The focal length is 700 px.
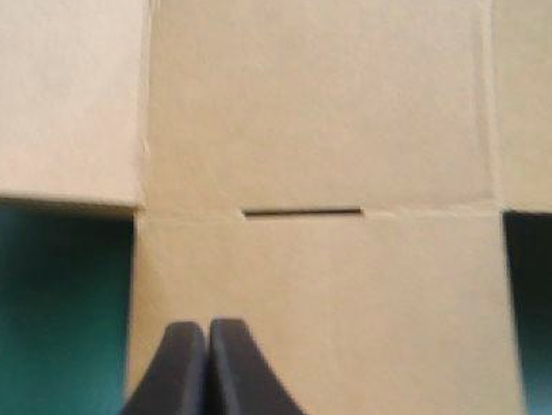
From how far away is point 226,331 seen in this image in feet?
0.365

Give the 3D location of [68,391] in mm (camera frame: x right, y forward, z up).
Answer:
(-102, 342, -91)

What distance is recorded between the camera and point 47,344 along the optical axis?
351mm

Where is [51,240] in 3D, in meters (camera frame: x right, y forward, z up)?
(-0.123, 0.376, -0.019)

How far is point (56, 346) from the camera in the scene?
0.351 meters

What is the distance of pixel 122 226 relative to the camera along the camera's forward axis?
0.380 metres

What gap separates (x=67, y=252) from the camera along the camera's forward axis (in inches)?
14.72

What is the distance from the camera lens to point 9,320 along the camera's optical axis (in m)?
0.355

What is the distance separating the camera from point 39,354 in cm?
34.9

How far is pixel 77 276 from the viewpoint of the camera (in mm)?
368

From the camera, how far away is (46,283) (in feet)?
1.199

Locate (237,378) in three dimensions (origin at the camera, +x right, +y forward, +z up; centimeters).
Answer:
(-0.5, 9.5, -2.3)
